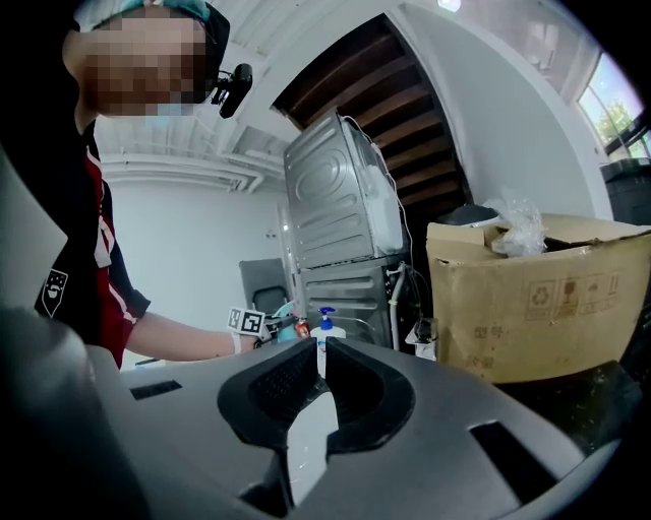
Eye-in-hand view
Of the two, the point at (292, 175) and the point at (348, 286), the farther is the point at (292, 175).
The photo places the point at (192, 192) at a depth of 1.60 m.
The point at (212, 323) appears at a camera distance of 1.57 m.
Along the camera's viewing axis, the point at (189, 210) is 1.56 m out.
The distance between the lens and the point at (466, 241) is 0.52 m.
The range from the camera to the point at (383, 139) is 1.28 m.
